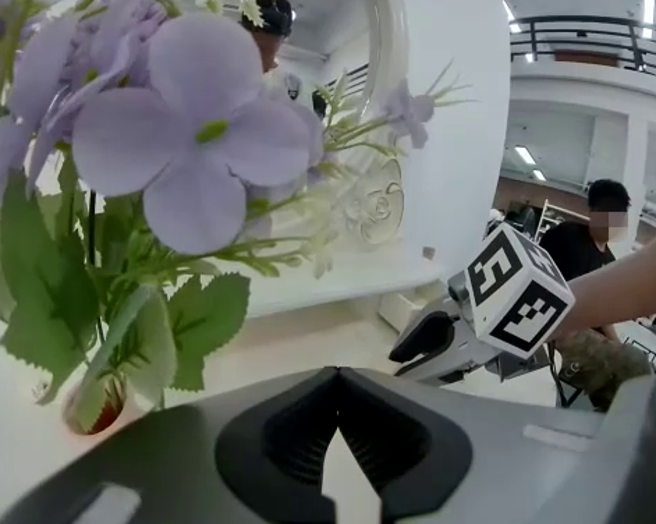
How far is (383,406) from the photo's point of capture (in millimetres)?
69

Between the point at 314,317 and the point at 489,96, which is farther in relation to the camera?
the point at 489,96

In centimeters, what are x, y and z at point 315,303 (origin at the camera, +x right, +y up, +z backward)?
(-1.6, -5.1, -25.9)

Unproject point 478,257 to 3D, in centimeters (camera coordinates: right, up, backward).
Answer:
(13.7, 0.5, -16.7)

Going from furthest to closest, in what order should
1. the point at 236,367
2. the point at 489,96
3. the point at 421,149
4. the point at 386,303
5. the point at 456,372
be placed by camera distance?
1. the point at 489,96
2. the point at 421,149
3. the point at 386,303
4. the point at 236,367
5. the point at 456,372

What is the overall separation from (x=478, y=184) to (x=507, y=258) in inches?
28.95

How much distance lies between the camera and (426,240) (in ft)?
1.832

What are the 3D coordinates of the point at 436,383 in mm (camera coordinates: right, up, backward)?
(117, -132, -191)

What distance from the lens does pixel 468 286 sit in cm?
16.6

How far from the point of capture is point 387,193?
40.6 centimetres

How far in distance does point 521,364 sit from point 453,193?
0.557 metres

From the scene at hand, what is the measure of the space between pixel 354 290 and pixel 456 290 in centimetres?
13.5

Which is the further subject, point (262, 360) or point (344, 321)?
point (344, 321)

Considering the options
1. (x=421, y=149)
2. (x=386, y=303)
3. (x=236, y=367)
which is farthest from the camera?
(x=421, y=149)

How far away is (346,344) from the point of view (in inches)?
11.92

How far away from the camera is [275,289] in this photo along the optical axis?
26.3 centimetres

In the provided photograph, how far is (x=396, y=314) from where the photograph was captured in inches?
12.72

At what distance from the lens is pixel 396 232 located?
458mm

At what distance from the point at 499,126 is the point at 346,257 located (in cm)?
90.3

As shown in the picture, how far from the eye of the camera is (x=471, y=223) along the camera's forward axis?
0.729 metres

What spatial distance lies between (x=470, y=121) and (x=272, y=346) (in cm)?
77.7

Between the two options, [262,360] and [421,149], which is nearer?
[262,360]

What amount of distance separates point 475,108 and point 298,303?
30.18 inches
